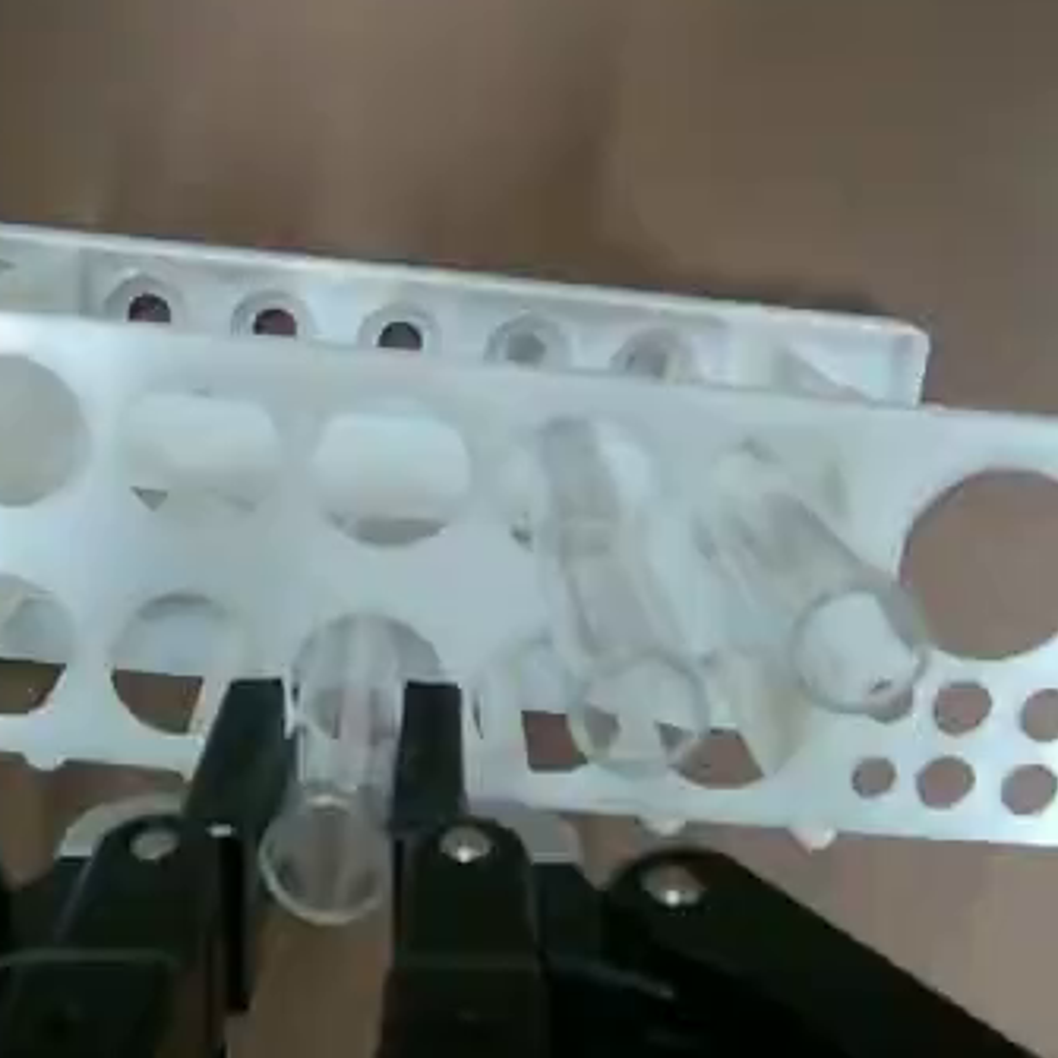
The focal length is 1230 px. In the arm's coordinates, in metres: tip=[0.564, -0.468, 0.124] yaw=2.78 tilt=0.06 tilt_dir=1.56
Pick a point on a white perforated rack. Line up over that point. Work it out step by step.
White perforated rack: at (251, 570)
Spot straight below the gripper: (348, 748)
Error right in the picture ≈ -0.015 m
Error up in the picture ≈ 0.015 m
Picture right, in the arm's axes = (cos(yaw), sin(yaw)) = (cos(2.78), sin(2.78)) = (-0.935, 0.354)
Picture up, in the arm's axes = (-sin(yaw), cos(yaw)) = (-0.354, -0.935)
Move = error right × picture right + error up × picture up = -0.015 × (-0.935, 0.354) + 0.015 × (-0.354, -0.935) = (0.009, -0.019) m
Goal = tip + move = (0.564, -0.468) + (0.009, -0.019) = (0.573, -0.487) m
Length of the move = √(0.009² + (-0.019)²) = 0.021 m
Already lined up (within 0.02 m)? 0.021 ≥ 0.02, so no
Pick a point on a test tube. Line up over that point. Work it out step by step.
Test tube: at (636, 683)
Spot straight below the gripper: (348, 748)
Error right in the picture ≈ 0.040 m
Error up in the picture ≈ 0.000 m
Picture right, in the arm's axes = (cos(yaw), sin(yaw)) = (cos(2.78), sin(2.78)) = (-0.935, 0.354)
Picture up, in the arm's axes = (-sin(yaw), cos(yaw)) = (-0.354, -0.935)
Move = error right × picture right + error up × picture up = 0.040 × (-0.935, 0.354) + 0.000 × (-0.354, -0.935) = (-0.037, 0.014) m
Goal = tip + move = (0.564, -0.468) + (-0.037, 0.014) = (0.527, -0.454) m
Length of the move = √((-0.037)² + 0.014²) = 0.040 m
Already lined up (within 0.02 m)? 0.040 ≥ 0.02, so no
